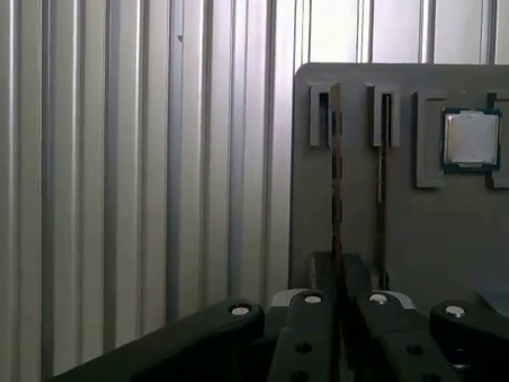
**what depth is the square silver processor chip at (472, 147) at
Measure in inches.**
10.4 in

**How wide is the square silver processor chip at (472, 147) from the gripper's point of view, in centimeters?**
3.3 cm

